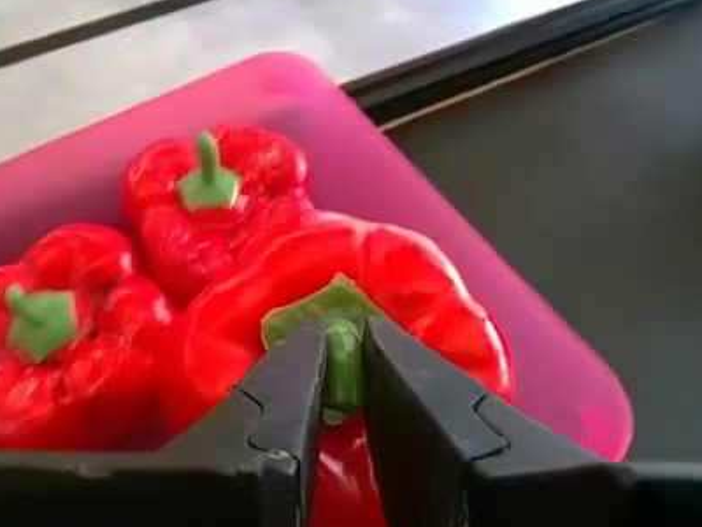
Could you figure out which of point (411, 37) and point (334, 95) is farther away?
Point (411, 37).
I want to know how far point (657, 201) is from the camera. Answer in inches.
About 11.7 inches.
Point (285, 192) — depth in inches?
About 7.2 inches.
